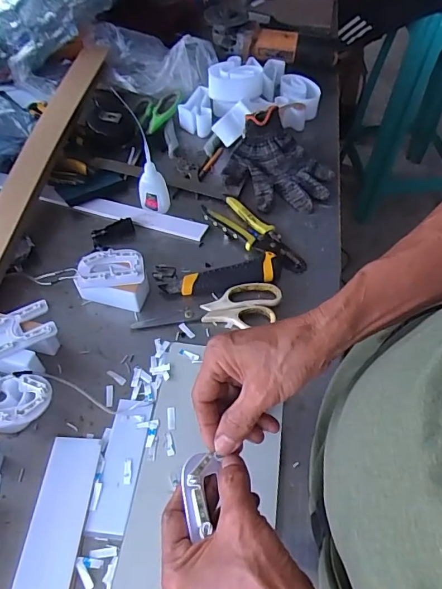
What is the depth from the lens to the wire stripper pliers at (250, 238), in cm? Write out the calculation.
Opposite edges: (204, 206), (293, 272)
True span across the view ≈ 15.8 cm
Apparent span = √((293 - 204)² + (272 - 206)²) = 111 px
Focal length ≈ 440 px
Depth = focal length × true span / apparent span = 440 × 15.8 / 111 = 62.6 cm
